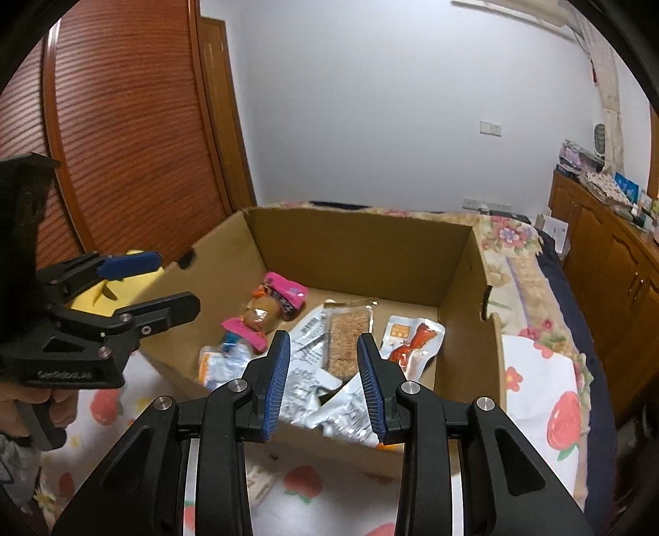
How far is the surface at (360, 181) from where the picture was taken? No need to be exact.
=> It's roughly 74 inches from the lens.
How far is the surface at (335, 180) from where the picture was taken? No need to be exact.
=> It's roughly 76 inches from the lens.
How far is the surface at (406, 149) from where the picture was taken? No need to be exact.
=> It's roughly 63 inches from the lens.
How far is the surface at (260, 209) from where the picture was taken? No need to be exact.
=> It's roughly 13 inches from the lens.
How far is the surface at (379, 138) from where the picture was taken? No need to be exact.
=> It's roughly 63 inches from the lens.
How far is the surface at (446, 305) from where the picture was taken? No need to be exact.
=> It's roughly 11 inches from the lens.
